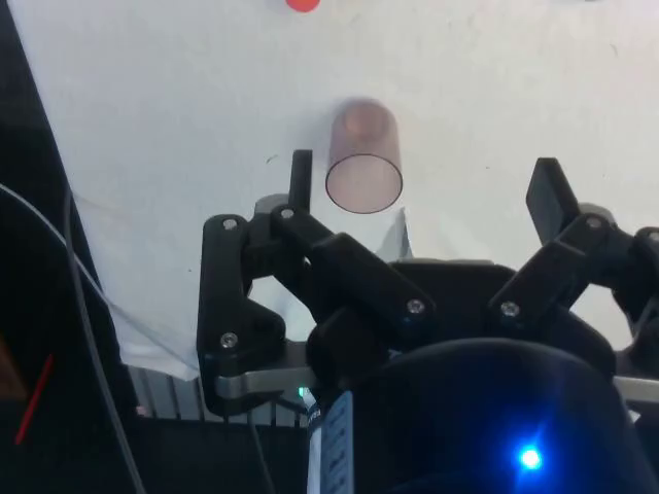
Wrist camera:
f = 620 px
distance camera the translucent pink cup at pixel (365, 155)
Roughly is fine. 53cm.
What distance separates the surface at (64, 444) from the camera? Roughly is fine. That's 107cm.
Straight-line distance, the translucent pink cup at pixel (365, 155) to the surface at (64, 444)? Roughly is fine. About 82cm apart.
